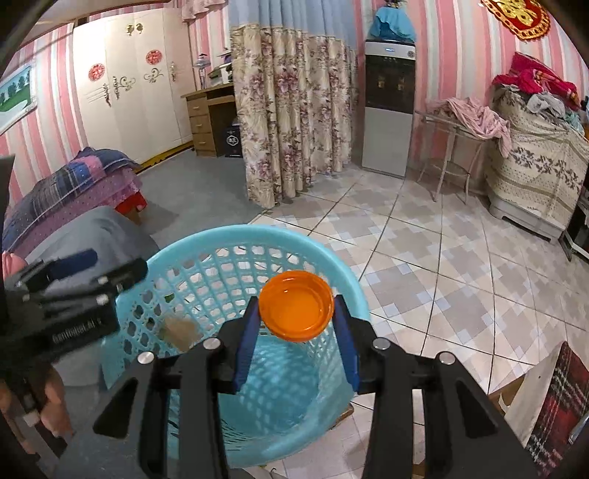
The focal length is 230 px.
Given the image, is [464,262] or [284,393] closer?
[284,393]

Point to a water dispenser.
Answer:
(388, 111)

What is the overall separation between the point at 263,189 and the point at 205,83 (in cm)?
210.4

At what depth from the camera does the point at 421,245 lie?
0.96m

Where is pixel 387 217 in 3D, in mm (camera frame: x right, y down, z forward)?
(494, -133, 1149)

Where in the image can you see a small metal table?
(453,147)

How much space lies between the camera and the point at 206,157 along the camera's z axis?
218.8 cm

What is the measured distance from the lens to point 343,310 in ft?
0.34

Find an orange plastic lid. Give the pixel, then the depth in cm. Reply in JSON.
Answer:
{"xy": [296, 311], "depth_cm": 11.7}

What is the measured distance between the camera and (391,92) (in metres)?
1.21

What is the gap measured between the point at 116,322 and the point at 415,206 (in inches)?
56.27

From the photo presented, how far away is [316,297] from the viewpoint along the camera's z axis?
0.12 metres

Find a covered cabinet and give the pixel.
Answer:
[538,166]

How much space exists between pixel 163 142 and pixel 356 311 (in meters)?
3.02

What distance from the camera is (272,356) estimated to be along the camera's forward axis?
361 millimetres

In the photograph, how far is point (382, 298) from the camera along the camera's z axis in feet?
2.50

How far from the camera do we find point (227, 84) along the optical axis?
1.51m

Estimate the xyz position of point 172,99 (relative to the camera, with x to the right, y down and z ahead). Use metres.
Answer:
(-1.553, -1.795, 2.130)

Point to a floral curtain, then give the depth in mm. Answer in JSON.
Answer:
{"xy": [291, 122], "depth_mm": 1010}

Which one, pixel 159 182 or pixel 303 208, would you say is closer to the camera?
pixel 303 208

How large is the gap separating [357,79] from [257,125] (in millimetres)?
1134

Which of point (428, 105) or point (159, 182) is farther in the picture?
point (159, 182)
